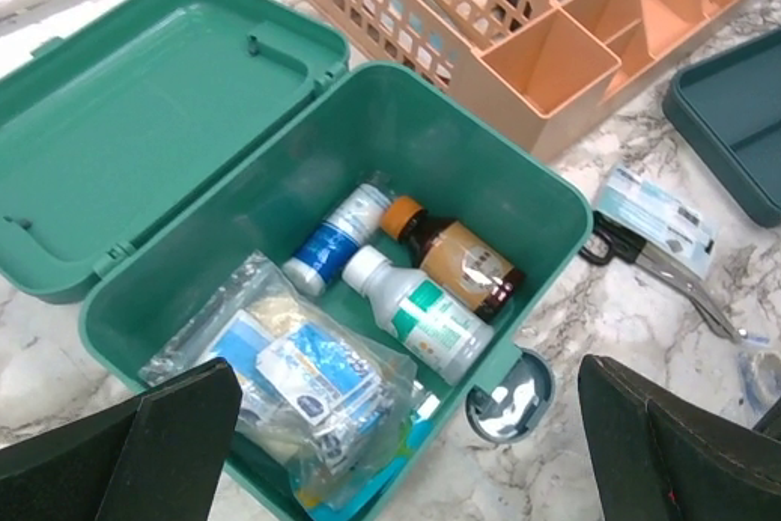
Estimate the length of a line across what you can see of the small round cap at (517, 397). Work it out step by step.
Actual size ≈ 4.8 cm
Edges: (475, 432), (550, 371)
Size in pixels = √((550 − 475)² + (432 − 371)²) = 97 px
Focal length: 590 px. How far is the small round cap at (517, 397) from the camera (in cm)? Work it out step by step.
Depth = focal length × actual size / size in pixels = 590 × 4.8 / 97 = 29.2 cm
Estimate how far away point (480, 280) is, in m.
0.373
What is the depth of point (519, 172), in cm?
32.6
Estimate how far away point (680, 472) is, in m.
0.091
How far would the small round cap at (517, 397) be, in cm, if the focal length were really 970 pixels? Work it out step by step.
Depth = focal length × actual size / size in pixels = 970 × 4.8 / 97 = 48.0 cm
